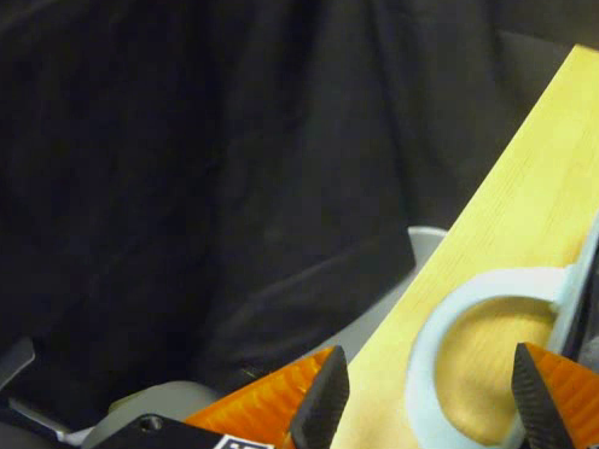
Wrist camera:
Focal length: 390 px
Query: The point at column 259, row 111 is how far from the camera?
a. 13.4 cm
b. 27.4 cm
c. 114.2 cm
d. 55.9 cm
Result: d
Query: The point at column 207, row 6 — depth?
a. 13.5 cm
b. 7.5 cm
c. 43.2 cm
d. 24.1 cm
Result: c
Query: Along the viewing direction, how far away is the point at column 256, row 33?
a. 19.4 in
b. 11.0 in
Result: a
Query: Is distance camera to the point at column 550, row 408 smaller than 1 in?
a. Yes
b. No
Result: b
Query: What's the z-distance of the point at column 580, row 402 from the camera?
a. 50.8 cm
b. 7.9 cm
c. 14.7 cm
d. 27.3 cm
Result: b
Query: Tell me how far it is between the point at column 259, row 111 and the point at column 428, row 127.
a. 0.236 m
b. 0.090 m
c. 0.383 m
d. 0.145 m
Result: c
